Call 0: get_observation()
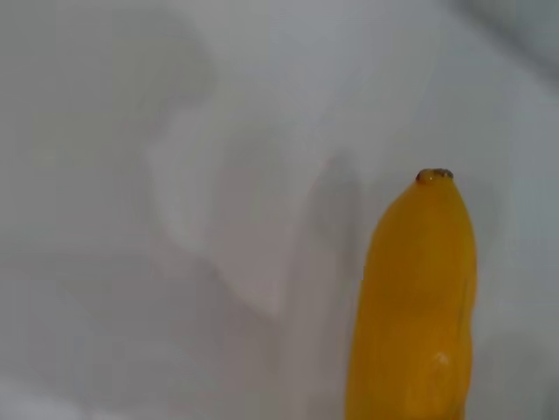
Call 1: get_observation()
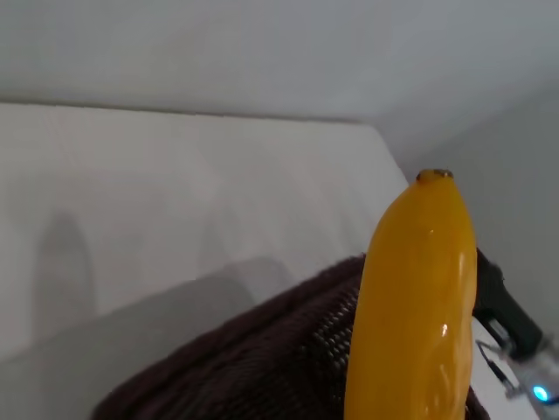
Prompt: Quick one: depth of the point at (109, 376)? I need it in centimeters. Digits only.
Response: 37.7

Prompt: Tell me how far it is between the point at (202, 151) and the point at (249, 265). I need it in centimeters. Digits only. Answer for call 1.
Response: 12.9

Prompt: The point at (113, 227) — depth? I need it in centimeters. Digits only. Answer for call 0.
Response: 21.0

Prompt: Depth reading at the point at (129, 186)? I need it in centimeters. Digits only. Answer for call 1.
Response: 46.5

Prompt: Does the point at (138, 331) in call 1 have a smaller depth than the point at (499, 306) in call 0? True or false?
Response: false

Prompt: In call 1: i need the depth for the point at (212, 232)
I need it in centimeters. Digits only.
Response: 51.7

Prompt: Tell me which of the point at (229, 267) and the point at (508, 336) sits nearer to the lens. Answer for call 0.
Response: point at (229, 267)

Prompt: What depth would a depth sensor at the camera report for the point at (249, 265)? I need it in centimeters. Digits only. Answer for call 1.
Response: 53.5

